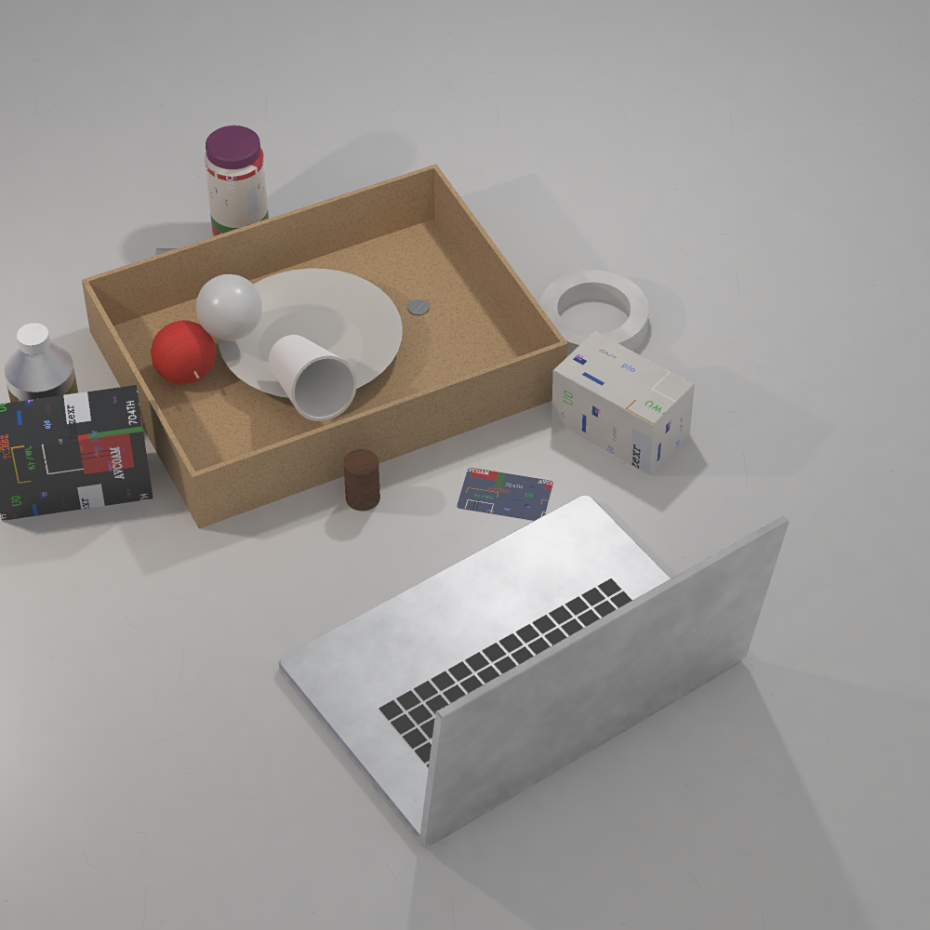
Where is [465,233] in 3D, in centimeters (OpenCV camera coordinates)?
(0.0, -24.3, 262.5)

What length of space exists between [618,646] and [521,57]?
1.015m

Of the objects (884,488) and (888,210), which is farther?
(888,210)

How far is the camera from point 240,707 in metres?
2.267

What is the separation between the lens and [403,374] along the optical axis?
2.543 meters

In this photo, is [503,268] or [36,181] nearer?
[503,268]

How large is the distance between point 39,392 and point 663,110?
2.740 feet

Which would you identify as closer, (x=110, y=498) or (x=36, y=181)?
(x=110, y=498)

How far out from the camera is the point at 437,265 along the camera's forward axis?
2.651 m

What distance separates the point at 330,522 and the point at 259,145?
426 mm

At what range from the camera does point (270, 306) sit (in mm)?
2595

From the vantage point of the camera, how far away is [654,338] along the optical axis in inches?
101.58

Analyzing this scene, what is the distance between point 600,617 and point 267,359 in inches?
18.63

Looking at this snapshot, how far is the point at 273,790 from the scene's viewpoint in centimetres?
220.6

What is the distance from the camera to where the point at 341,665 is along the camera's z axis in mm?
2283

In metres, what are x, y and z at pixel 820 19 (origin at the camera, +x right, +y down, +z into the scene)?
(0.418, -0.523, 2.933)

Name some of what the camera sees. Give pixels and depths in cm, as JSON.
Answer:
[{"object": "coin", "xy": [418, 307], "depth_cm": 260.6}, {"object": "cup", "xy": [312, 378], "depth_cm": 250.6}]

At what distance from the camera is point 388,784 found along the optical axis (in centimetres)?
219.5
